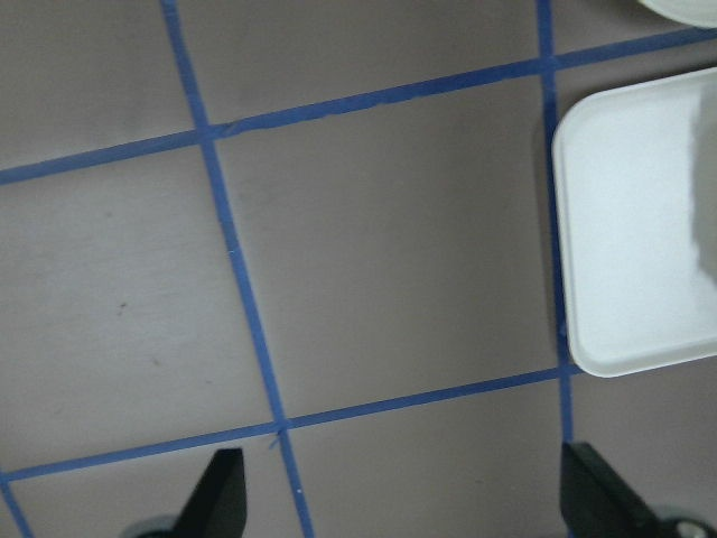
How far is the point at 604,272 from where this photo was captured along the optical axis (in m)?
0.401

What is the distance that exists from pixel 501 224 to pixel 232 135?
0.669ft

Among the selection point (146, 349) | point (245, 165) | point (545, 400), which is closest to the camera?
point (245, 165)

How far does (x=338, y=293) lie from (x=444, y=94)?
0.162 metres

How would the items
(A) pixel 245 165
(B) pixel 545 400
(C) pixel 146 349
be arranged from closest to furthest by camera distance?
(A) pixel 245 165
(C) pixel 146 349
(B) pixel 545 400

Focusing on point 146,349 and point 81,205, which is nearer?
point 81,205

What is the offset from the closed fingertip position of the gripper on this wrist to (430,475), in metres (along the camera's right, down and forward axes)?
(0.050, 0.124, 0.298)

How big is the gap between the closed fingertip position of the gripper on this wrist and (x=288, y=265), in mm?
248

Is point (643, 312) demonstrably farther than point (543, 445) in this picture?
No

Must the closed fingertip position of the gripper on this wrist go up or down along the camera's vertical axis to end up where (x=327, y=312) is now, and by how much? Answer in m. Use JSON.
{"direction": "up", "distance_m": 0.024}

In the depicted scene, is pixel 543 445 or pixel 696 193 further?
pixel 543 445

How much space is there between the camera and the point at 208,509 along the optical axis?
114 mm

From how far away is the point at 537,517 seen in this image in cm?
47.8

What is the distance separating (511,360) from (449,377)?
0.052 metres

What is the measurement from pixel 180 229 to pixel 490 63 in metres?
0.246

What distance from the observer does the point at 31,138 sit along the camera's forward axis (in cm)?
35.5

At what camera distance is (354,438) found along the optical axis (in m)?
0.442

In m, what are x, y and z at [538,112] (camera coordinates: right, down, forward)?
(0.124, -0.109, 0.363)

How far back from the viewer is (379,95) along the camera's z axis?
35.5cm

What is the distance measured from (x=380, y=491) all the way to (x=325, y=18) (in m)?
0.382

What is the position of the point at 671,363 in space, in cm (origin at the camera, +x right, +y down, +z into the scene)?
(25.3, 7.7, 42.3)

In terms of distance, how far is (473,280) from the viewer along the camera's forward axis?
401mm

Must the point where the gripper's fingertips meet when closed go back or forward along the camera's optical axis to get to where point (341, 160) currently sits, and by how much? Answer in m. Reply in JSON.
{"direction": "forward", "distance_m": 0.208}

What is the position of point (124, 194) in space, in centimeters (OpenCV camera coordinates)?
(-16.7, -5.3, 36.9)

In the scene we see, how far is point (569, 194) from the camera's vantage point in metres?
0.381

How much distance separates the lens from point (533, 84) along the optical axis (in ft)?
1.172

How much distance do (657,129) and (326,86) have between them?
9.26 inches
